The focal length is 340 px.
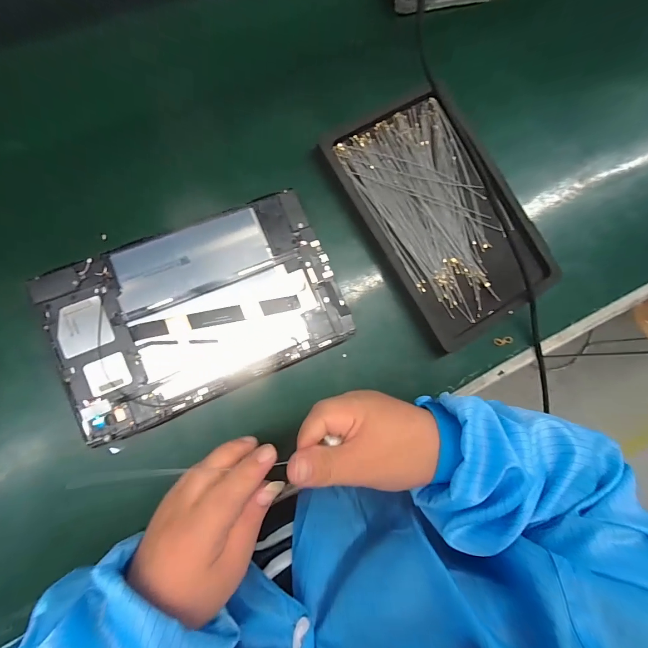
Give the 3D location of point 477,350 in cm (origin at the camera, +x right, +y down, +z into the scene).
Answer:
(15.8, 2.7, 35.0)

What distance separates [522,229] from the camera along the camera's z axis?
1.159 ft

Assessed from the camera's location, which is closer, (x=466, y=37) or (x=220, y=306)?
(x=220, y=306)

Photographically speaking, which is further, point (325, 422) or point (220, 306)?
point (220, 306)

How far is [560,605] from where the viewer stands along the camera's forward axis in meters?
0.166

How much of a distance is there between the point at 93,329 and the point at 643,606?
39.1cm

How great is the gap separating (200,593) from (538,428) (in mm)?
230

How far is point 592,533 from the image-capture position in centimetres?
20.6

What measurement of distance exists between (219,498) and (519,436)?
0.628 feet

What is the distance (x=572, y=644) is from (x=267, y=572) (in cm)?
19.0

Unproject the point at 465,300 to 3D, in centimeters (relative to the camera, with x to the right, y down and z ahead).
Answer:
(14.3, -2.4, 34.3)

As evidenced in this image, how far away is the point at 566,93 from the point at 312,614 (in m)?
0.582

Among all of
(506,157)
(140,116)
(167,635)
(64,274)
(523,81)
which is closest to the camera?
(167,635)

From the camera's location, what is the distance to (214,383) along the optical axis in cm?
29.1

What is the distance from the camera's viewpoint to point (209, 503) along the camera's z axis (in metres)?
0.195

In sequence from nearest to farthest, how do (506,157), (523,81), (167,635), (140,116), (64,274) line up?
(167,635) < (64,274) < (140,116) < (506,157) < (523,81)

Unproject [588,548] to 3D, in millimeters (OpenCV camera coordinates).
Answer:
(155, 132, 199)

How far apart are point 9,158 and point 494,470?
49.2cm

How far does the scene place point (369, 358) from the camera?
1.094 feet

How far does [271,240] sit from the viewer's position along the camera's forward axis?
0.312m

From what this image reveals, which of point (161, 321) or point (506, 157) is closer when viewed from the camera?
point (161, 321)

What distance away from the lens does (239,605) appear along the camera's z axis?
0.791 ft

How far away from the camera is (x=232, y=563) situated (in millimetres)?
201
